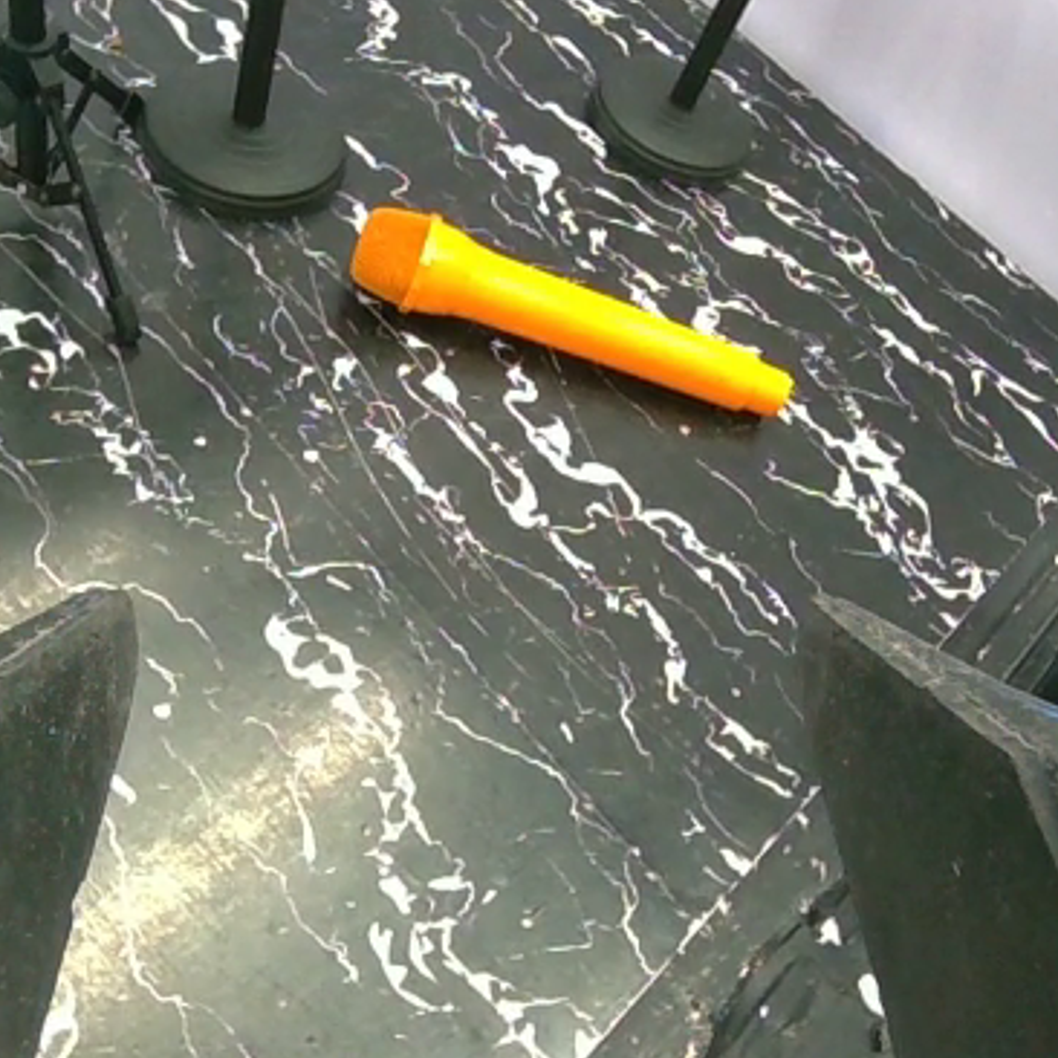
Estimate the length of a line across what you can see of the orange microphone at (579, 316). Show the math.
Physical size ≈ 23.4 cm
Edges: (361, 244), (791, 387)
Size in pixels = √((791 - 361)² + (387 - 244)²) = 453 px
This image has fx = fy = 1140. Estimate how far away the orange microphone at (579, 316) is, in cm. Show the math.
Distance from the camera = focal length × physical size / size in pixels = 1140 × 23.4 / 453 = 58.9 cm
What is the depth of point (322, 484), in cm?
50.5
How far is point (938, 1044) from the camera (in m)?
0.106
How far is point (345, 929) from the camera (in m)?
0.405
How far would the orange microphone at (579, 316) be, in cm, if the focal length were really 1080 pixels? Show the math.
Distance from the camera = focal length × physical size / size in pixels = 1080 × 23.4 / 453 = 55.8 cm
